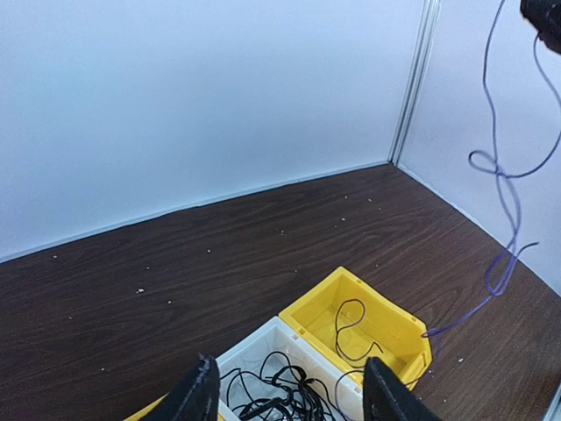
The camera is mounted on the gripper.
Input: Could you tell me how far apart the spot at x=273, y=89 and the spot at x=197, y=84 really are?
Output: 162 mm
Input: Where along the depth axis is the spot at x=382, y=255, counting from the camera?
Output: 532 mm
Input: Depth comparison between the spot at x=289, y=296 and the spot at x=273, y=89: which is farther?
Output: the spot at x=273, y=89
